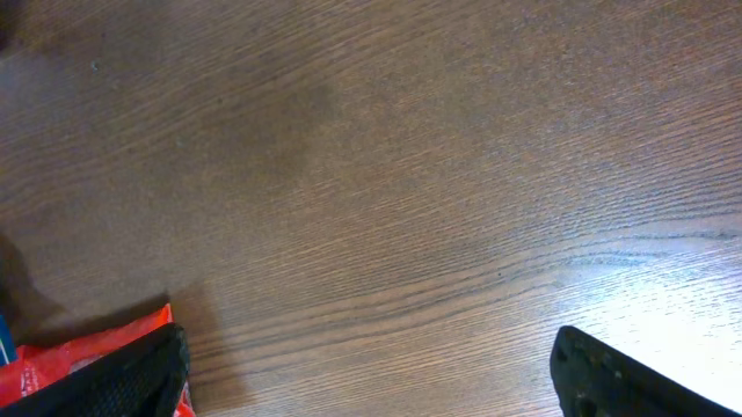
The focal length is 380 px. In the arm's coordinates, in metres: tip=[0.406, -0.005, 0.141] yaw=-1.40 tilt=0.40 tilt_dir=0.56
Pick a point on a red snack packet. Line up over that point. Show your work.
Red snack packet: pixel (42, 365)
Where the gripper would land: (405, 247)
Gap right in the picture ≈ -0.262 m
Gap up in the picture ≈ -0.092 m
Picture right, in the arm's axes = (cos(yaw), sin(yaw)) = (cos(-1.40), sin(-1.40)) = (0.170, -0.985)
Picture up, in the arm's axes = (-sin(yaw), cos(yaw)) = (0.985, 0.170)
Move = gap right × picture right + gap up × picture up = -0.262 × (0.170, -0.985) + (-0.092) × (0.985, 0.170) = (-0.135, 0.242) m
Target = tip + move = (0.406, -0.005) + (-0.135, 0.242) = (0.271, 0.237) m
Length of the move = √((-0.135)² + 0.242²) = 0.277 m
Already lined up (within 0.02 m)? 0.277 ≥ 0.02, so no
